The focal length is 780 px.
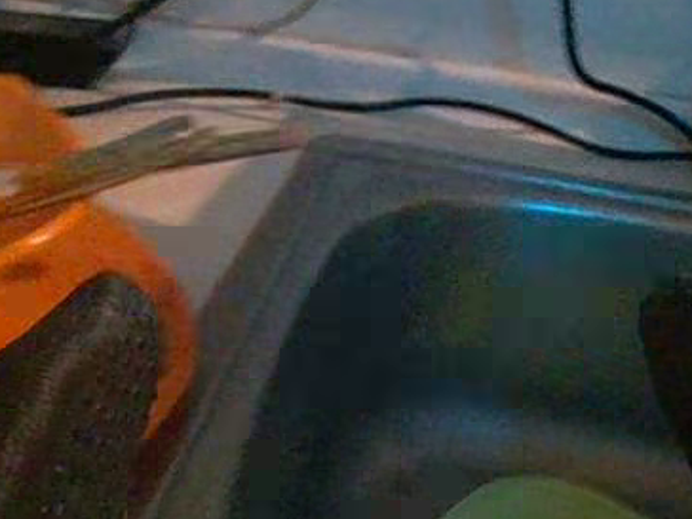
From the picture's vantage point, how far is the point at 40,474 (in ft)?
0.225

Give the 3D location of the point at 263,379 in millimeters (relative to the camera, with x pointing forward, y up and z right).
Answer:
(275, -42, -30)

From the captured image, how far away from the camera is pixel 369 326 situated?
408mm

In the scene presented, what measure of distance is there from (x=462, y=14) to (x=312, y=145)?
0.127m

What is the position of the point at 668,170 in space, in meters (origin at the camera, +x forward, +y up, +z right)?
(0.473, 0.055, 0.198)

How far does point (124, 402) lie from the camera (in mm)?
88

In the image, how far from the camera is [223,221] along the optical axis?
0.365m

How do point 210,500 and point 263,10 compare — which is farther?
point 263,10

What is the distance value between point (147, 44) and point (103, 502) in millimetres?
477

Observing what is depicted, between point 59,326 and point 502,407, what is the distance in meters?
0.413

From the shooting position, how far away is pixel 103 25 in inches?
19.34

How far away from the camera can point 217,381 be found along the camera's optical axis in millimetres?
267

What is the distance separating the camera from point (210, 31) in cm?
50.9

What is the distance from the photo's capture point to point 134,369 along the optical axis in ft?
0.299

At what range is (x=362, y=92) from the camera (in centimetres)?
50.2

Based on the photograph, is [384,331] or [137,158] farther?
[384,331]

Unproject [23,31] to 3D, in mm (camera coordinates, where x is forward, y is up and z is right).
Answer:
(474, 142, -200)

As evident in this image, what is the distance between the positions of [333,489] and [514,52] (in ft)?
0.931

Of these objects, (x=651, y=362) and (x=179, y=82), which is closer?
(x=651, y=362)

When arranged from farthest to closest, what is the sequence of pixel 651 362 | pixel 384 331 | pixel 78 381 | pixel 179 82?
pixel 179 82 > pixel 384 331 > pixel 651 362 > pixel 78 381

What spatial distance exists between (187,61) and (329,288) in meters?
0.231

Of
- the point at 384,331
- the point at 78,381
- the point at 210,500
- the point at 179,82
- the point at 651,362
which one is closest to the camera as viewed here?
the point at 78,381

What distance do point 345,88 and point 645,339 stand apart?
0.420m
